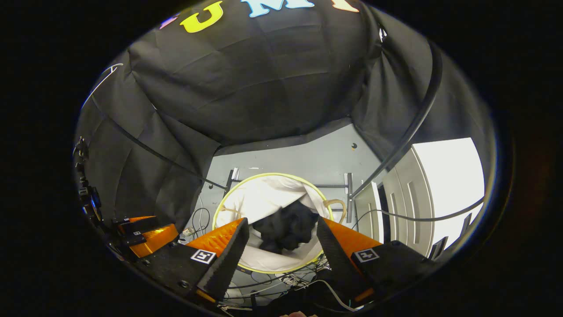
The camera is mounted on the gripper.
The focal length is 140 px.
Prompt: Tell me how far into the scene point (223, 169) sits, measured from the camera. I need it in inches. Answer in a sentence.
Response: Its depth is about 40.1 inches.

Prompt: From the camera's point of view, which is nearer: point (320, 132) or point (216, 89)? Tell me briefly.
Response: point (216, 89)

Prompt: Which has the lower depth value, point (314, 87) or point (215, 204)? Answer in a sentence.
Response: Point (314, 87) sits closer.

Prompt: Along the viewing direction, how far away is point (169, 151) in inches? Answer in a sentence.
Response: It's about 29.6 inches away.

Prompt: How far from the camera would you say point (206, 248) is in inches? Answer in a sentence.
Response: The depth is 3.0 inches.

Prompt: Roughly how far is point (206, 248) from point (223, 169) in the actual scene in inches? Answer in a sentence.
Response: It comes to 40.3 inches.

